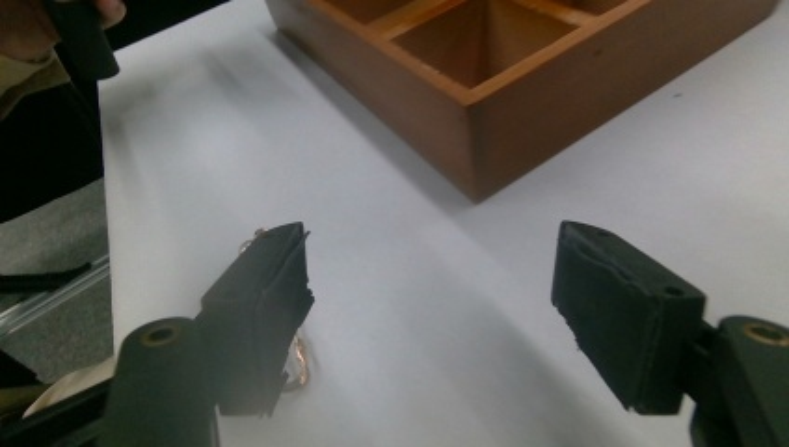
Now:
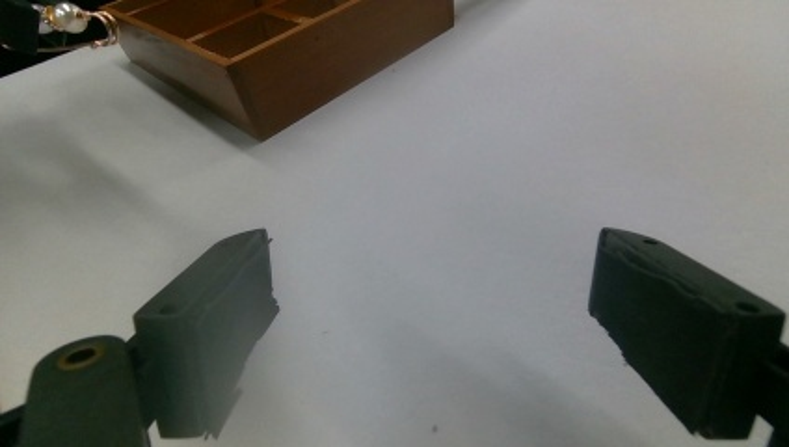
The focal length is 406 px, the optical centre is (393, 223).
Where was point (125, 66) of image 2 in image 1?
[271, 36]
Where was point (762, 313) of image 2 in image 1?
on the gripper
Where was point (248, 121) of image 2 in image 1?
[469, 178]
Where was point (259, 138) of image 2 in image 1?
[475, 199]
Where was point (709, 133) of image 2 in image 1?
out of view
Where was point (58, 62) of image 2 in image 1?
[199, 22]
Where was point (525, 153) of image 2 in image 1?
out of view
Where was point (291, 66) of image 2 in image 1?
[549, 96]
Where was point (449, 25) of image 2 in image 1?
[766, 14]
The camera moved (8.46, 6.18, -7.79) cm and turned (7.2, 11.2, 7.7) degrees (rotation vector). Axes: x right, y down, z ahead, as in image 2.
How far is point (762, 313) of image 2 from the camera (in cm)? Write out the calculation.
Same point in image 1: it moves with the camera, so can't triangulate
Depth ≈ 5.6 cm
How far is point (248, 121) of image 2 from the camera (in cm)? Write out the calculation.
Same point in image 1: (469, 178)
Lens distortion: small
Without the rotation = (469, 178) rotated by (-7.2, -11.2, -7.7) degrees = (386, 225)
Shift in x = 386 − 248 = 138 px
Pixels from centre = 386 − 393 = -7 px
Depth = (focal length × move right − pixels from centre × move ahead) ÷ shift = (406 × 8.46 − (-7) × (-7.79)) ÷ 138 = (3434.76 − 54.53) ÷ 138 = 3380.23 ÷ 138 = 24.5 cm
